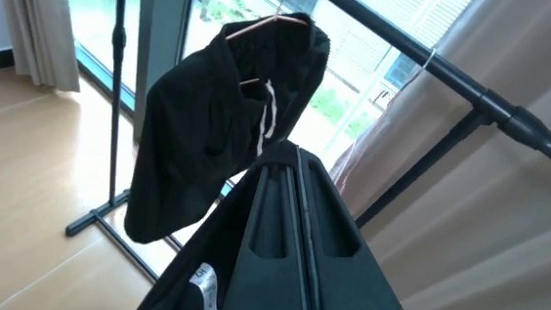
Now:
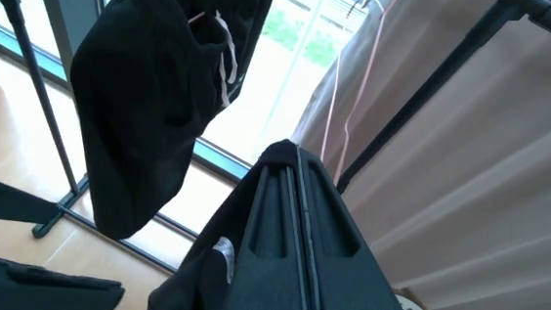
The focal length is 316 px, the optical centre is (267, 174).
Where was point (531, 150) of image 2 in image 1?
[528, 248]
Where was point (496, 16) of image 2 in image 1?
[472, 119]
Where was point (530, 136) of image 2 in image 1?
[527, 235]
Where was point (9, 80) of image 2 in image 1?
[88, 102]
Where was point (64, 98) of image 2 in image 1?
[127, 124]
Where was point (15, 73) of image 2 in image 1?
[96, 97]
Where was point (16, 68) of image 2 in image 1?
[97, 93]
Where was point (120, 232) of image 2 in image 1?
[145, 239]
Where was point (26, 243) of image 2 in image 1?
[58, 238]
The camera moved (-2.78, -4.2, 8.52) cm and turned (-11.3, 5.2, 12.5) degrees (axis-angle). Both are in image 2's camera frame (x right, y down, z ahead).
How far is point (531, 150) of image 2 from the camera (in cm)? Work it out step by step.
Match in image 1: (528, 248)
Lens distortion: small
Without the rotation = (528, 248) rotated by (11.3, -5.2, -12.5) degrees = (484, 132)
Disparity in x = 484 - 531 = -47 px
Pixels from centre = 484 - 267 = 217 px
Depth = (focal length * move right - pixels from centre * move ahead) / disparity = (316 * (-2.78) - 217 * 8.52) / (-47) = (-878.48 - 1848.84) / (-47) = -2727.32 / (-47) = 58.0 cm
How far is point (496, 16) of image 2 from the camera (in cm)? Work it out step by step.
Match in image 1: (472, 119)
Lens distortion: small
Without the rotation = (472, 119) rotated by (11.3, -5.2, -12.5) degrees = (422, 15)
Disparity in x = 422 - 496 = -74 px
Pixels from centre = 422 - 267 = 155 px
Depth = (focal length * move right - pixels from centre * move ahead) / disparity = (316 * (-2.78) - 155 * 8.52) / (-74) = (-878.48 - 1320.6) / (-74) = -2199.08 / (-74) = 29.7 cm
